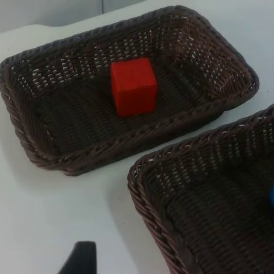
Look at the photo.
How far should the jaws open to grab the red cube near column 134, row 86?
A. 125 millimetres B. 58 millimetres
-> B. 58 millimetres
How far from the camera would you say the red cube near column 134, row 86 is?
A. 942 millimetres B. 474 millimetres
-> B. 474 millimetres
